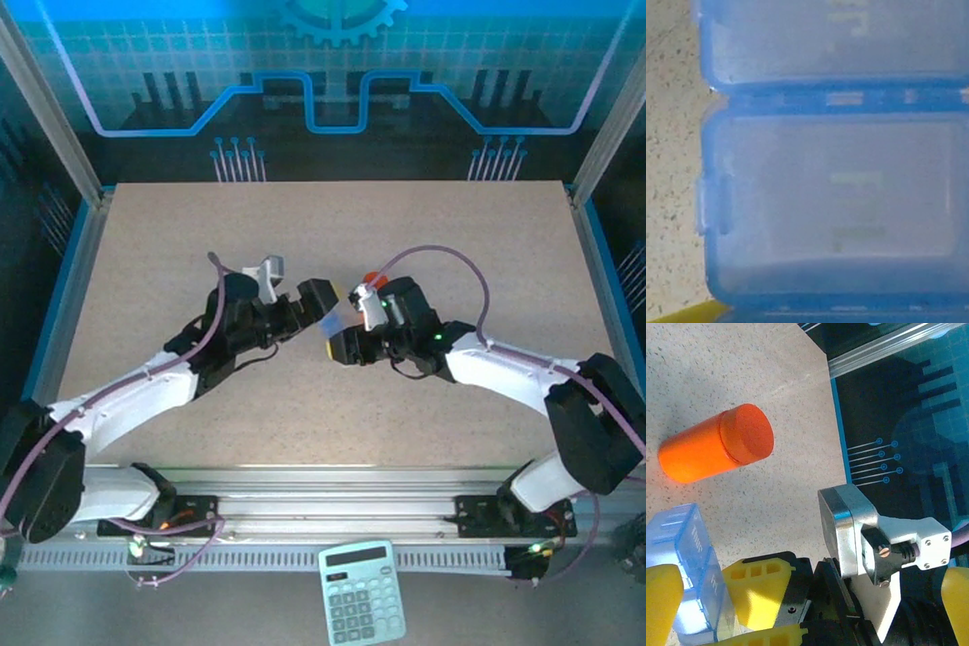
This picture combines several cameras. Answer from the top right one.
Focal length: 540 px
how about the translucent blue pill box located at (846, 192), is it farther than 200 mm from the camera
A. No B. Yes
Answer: A. No
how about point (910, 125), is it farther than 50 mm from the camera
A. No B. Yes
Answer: B. Yes
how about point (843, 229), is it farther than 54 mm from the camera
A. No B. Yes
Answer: B. Yes
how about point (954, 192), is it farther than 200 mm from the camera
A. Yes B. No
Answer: B. No
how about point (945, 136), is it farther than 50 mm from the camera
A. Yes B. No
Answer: A. Yes
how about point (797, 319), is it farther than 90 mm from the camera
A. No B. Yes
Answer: A. No
